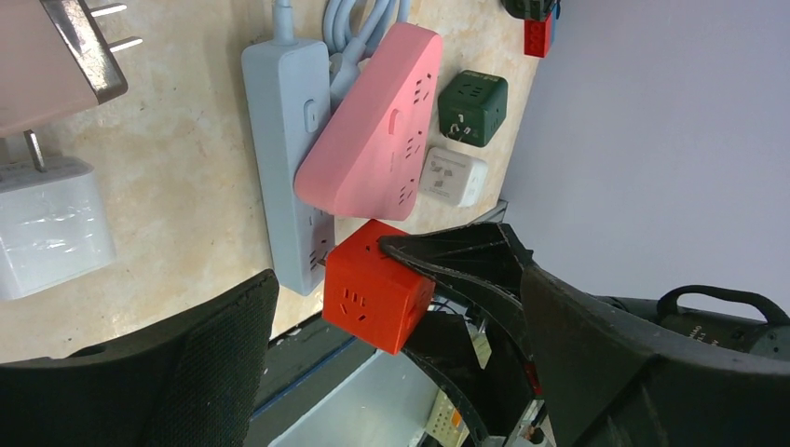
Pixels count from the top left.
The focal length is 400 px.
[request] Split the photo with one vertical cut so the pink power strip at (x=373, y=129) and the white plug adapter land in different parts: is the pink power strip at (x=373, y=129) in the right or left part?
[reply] Right
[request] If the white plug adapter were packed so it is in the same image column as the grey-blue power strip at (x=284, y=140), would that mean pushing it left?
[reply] No
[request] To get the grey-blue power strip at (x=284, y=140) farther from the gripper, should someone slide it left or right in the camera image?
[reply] Left
